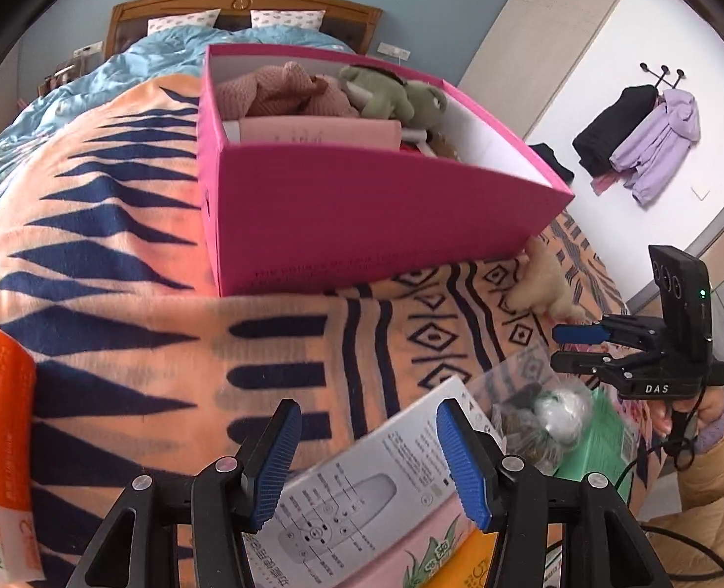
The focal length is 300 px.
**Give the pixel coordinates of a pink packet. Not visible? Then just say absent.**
(383, 568)

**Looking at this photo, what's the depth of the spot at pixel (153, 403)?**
roughly 12.4 cm

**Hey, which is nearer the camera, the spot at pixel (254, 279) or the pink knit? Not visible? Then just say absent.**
the spot at pixel (254, 279)

